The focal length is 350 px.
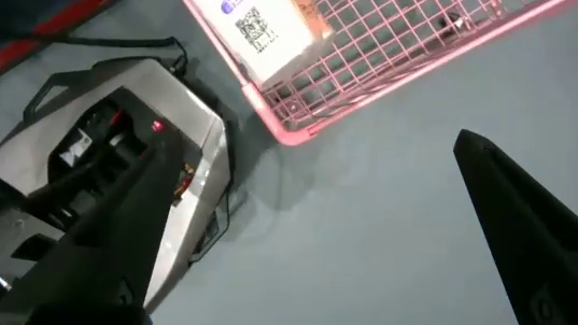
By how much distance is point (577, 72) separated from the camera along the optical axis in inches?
38.67

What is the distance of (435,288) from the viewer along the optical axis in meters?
1.12

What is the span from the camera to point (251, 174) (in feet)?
3.55

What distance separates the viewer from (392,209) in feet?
3.53

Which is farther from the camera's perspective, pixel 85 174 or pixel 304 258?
pixel 304 258

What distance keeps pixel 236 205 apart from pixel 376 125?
48.9cm

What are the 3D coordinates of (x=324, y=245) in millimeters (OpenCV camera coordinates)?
(110, 264, 1115)

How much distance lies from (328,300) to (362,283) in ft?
0.41

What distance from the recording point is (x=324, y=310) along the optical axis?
116.5 cm

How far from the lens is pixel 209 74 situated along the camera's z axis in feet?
3.37

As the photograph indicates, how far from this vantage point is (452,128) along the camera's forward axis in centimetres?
102.0

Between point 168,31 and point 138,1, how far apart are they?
11.8cm

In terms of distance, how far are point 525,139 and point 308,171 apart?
641mm

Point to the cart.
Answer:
(410, 42)

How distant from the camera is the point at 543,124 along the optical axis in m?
1.01

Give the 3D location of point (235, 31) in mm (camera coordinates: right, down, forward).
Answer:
(-52, -125, 336)

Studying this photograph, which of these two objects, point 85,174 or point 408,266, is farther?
point 408,266
